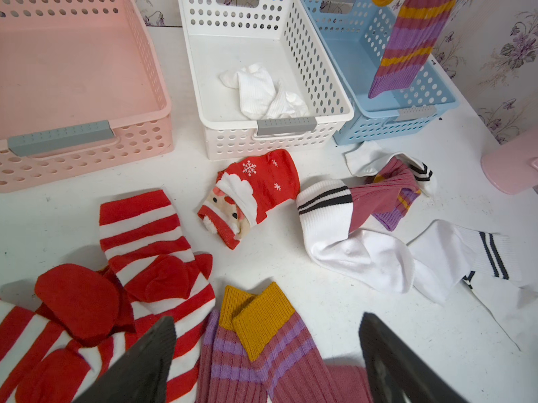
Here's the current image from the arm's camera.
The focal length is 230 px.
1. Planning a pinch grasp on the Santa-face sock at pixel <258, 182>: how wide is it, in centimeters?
7.6 cm.
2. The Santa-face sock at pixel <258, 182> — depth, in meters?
0.319 m.
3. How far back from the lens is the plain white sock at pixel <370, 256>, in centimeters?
29.1 cm.
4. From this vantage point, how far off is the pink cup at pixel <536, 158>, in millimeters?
382 mm.
